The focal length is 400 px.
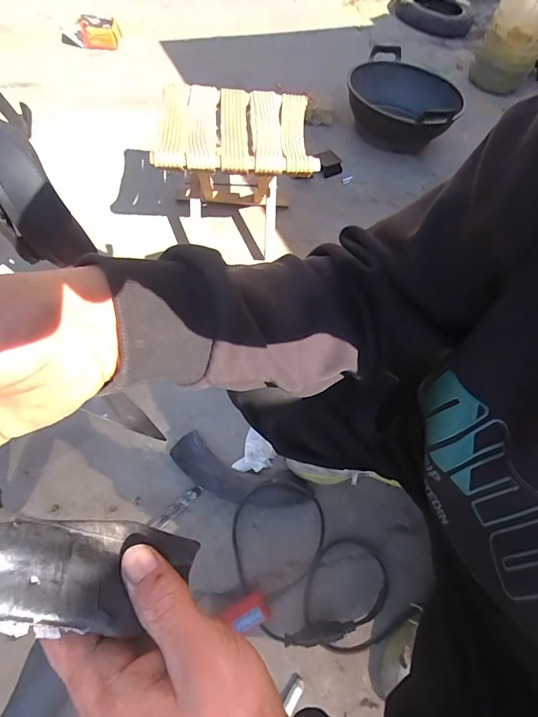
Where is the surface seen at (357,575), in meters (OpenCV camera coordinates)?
(0.143, 0.354, 0.648)

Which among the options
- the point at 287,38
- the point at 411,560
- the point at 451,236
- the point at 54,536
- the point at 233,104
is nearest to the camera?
the point at 54,536

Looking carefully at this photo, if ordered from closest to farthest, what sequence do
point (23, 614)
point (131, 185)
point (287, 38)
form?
point (23, 614) → point (131, 185) → point (287, 38)

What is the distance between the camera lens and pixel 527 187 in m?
0.217

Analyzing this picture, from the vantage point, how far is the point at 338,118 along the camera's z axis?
4.350ft

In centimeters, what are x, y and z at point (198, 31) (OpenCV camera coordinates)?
(-36.3, -168.1, 204.7)

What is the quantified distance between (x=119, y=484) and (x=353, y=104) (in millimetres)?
1278

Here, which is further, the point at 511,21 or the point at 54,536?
the point at 511,21

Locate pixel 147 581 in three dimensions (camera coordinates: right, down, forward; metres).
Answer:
(-0.057, 0.105, 0.187)

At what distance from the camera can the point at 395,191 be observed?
1.214 meters

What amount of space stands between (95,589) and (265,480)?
51.8 cm

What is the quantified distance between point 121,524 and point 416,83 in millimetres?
1463

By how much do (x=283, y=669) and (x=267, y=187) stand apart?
0.902 meters

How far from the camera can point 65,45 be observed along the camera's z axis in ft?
4.452

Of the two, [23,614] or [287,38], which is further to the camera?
[287,38]

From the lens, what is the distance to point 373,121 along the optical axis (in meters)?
1.240

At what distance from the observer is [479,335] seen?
10.34 inches

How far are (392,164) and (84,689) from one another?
135.3 centimetres

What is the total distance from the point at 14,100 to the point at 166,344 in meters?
1.346

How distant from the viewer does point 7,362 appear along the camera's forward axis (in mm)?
154

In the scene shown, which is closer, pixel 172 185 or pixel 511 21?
pixel 172 185

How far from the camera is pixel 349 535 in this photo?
0.682 meters

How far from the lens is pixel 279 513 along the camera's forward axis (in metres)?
0.689
